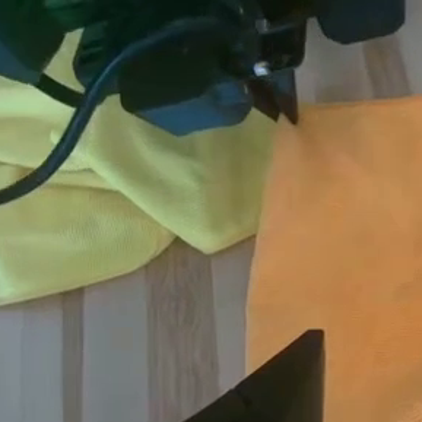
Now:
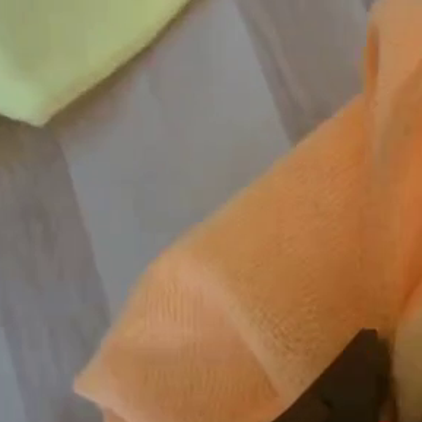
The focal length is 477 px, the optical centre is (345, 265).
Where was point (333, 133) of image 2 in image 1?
[375, 307]
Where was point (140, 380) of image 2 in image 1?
hidden
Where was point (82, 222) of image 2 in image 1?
[213, 312]
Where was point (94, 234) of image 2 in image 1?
[219, 321]
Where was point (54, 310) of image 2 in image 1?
[184, 360]
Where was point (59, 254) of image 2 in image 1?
[194, 328]
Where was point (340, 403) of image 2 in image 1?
on the gripper
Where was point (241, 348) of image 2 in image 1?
hidden
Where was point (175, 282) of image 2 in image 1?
hidden
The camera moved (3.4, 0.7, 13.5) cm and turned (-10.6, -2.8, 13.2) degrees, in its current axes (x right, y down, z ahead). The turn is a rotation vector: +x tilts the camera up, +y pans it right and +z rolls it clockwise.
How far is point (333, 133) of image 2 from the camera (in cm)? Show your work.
Match in image 1: (375, 307)
Lens distortion: small
Corrected for the turn = (375, 307) rotated by (10.6, 2.8, -13.2) degrees = (397, 209)
Parallax in y = 209 - 133 = 76 px
Pixels from centre = 209 - 265 = -56 px
Depth = (focal length * move down - pixels from centre * move ahead) / parallax = (477 * 0.7 - (-56) * 13.5) / 76 = (333.9 - (-756)) / 76 = 1089.9 / 76 = 14.3 cm
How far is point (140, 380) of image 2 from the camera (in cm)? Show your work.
Match in image 1: hidden, so can't triangulate
Estimated depth ≈ 13.9 cm
